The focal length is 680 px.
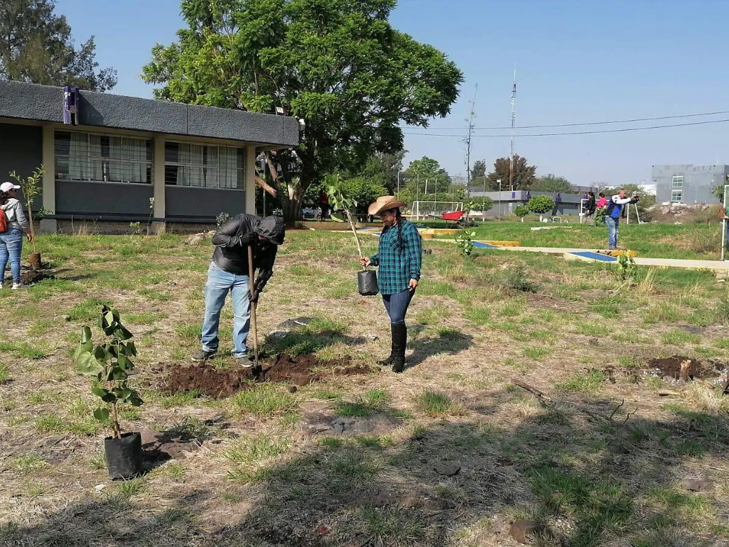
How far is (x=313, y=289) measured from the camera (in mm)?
10822

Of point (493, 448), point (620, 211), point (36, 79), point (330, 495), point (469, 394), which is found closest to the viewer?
point (330, 495)

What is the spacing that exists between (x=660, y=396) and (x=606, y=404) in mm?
656

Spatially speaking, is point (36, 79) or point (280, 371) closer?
point (280, 371)

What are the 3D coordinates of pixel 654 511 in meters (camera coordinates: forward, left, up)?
(3.71, -1.59, -1.31)

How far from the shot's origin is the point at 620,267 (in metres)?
12.0

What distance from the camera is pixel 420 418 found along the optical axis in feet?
17.1

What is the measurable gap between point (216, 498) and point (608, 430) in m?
2.89

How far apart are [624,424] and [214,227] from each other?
16.9 meters

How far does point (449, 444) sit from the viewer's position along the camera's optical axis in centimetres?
465

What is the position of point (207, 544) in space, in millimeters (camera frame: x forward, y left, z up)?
(3313, 763, -1318)

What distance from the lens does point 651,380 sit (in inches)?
252

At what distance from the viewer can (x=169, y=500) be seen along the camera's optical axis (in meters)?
3.78

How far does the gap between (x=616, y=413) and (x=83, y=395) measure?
4.34 metres

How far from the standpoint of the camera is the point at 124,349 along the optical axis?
4113mm

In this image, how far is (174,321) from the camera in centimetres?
841

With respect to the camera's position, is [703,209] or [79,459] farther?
[703,209]

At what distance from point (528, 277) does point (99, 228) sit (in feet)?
38.8

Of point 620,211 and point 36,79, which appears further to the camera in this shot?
point 36,79

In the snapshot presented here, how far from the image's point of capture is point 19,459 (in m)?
4.26

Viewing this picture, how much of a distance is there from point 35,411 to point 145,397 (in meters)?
0.81

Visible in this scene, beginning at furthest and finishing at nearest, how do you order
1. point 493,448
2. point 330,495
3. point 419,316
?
point 419,316 > point 493,448 > point 330,495

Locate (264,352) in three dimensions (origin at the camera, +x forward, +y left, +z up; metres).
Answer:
(7.05, 1.04, -0.81)
